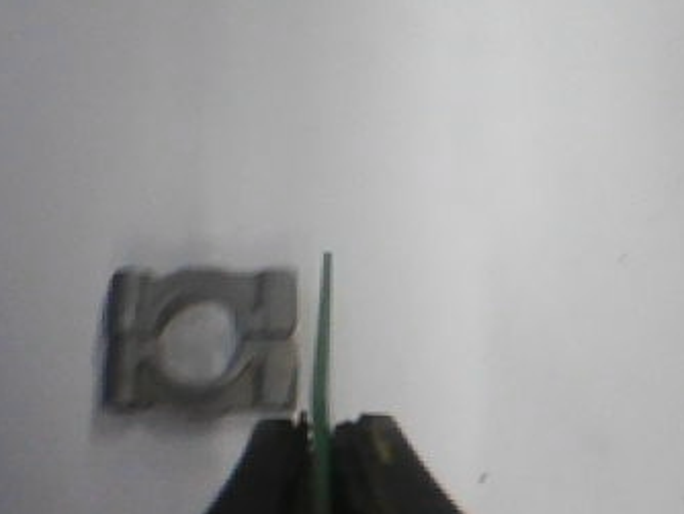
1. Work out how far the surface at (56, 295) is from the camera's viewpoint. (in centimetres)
29.0 centimetres
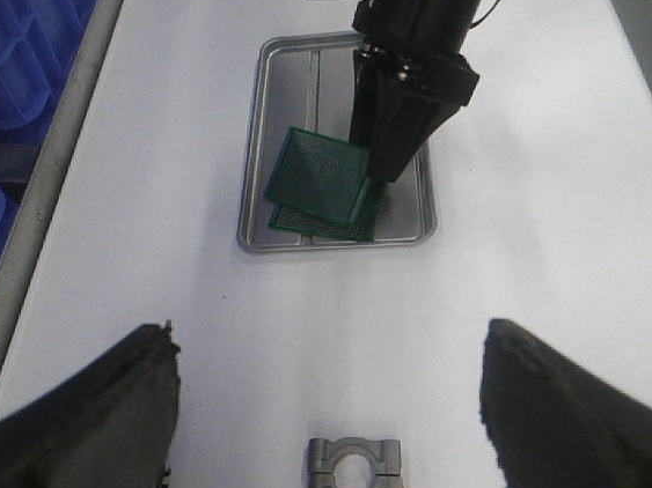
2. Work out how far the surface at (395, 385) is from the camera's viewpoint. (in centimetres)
35.6 centimetres
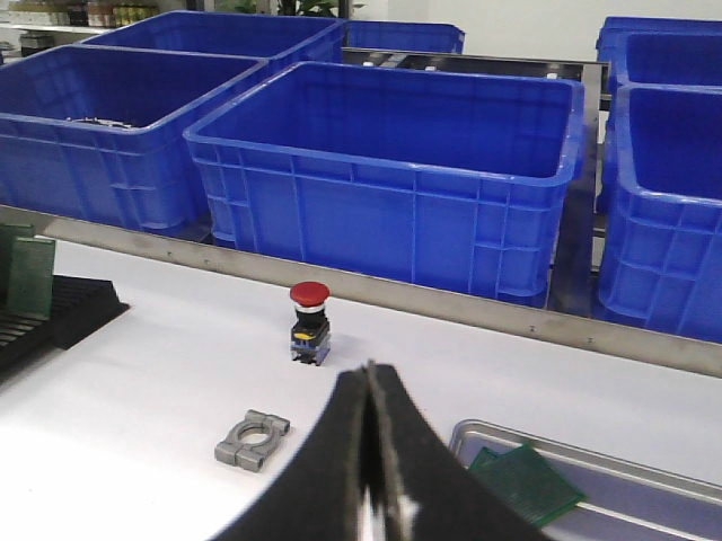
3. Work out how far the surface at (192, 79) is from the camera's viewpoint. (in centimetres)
95.1 centimetres
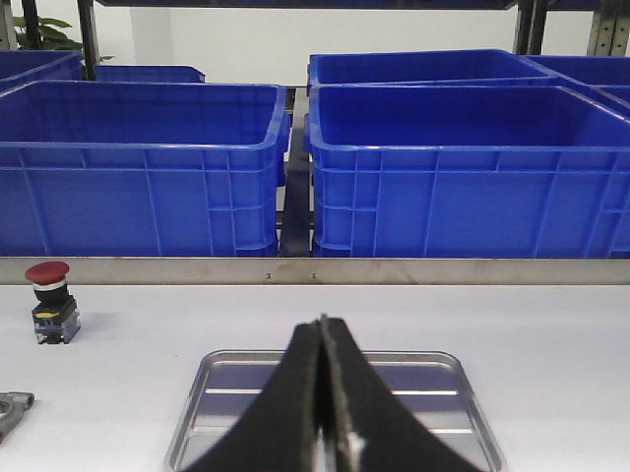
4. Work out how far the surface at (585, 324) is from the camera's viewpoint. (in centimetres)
52.4 centimetres
